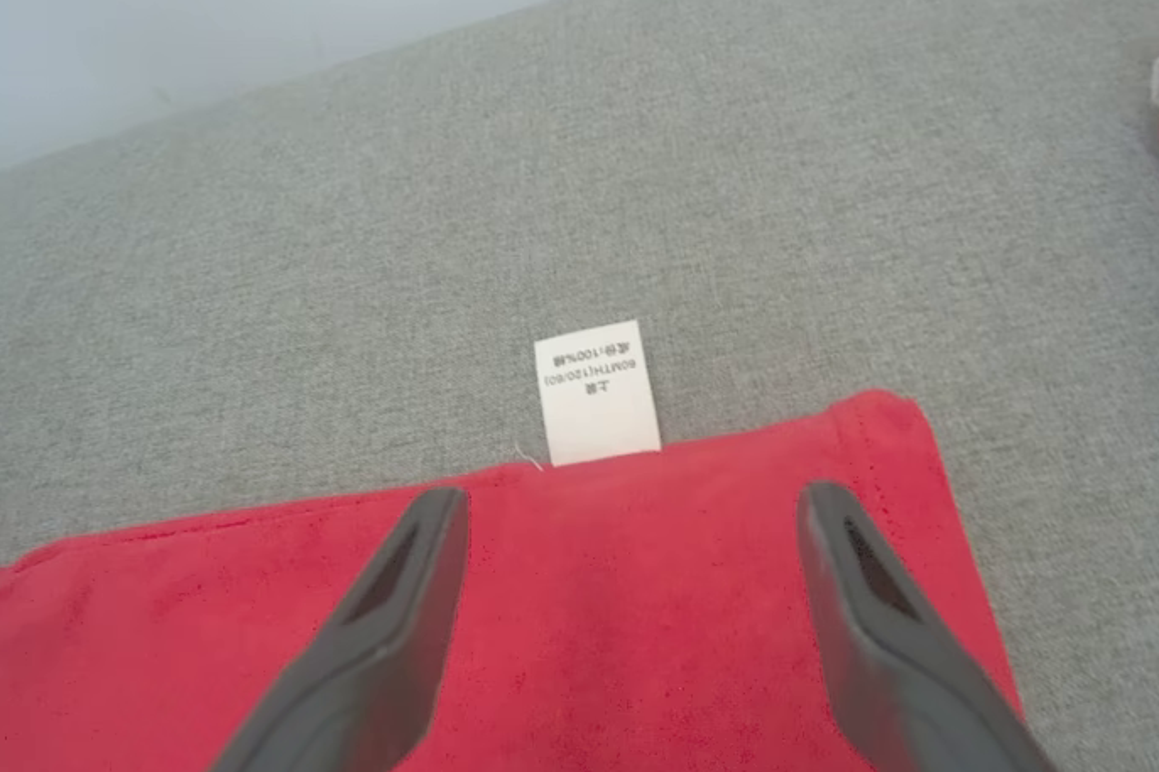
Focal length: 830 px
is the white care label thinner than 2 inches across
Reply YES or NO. YES.
